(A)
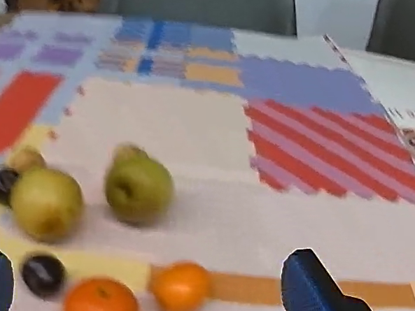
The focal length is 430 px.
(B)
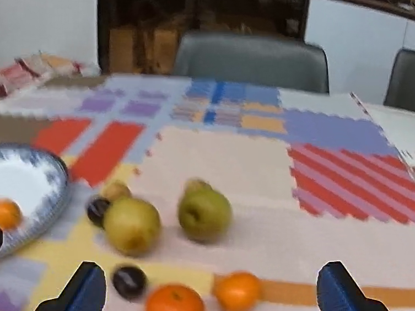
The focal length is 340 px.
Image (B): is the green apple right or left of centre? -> Left.
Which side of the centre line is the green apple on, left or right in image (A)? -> Left.
